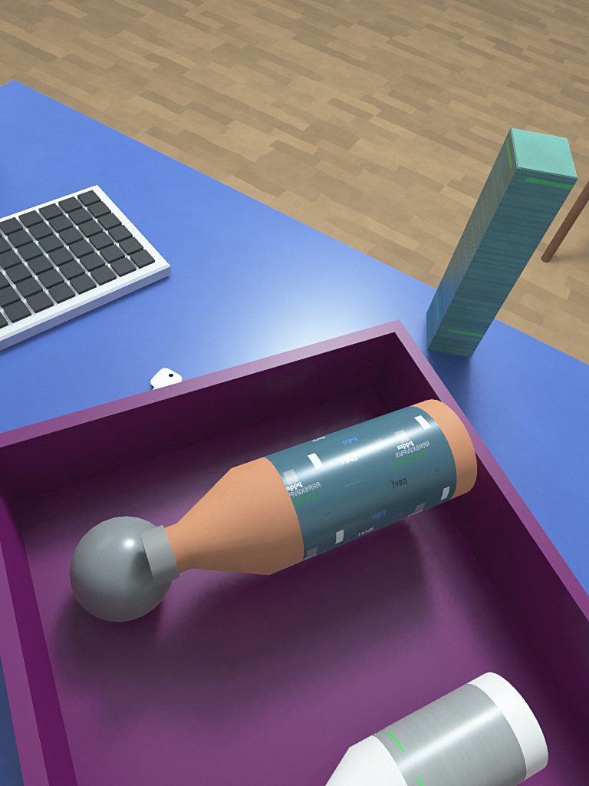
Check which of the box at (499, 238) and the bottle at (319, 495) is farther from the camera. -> the box
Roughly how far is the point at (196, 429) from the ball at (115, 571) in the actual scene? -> 0.125 m
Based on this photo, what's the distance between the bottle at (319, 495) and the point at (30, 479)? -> 0.196 m
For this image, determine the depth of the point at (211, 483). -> 0.429 m
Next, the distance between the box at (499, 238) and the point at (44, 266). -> 0.367 m
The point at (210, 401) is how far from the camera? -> 0.404 m
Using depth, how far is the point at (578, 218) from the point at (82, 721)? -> 2.070 m
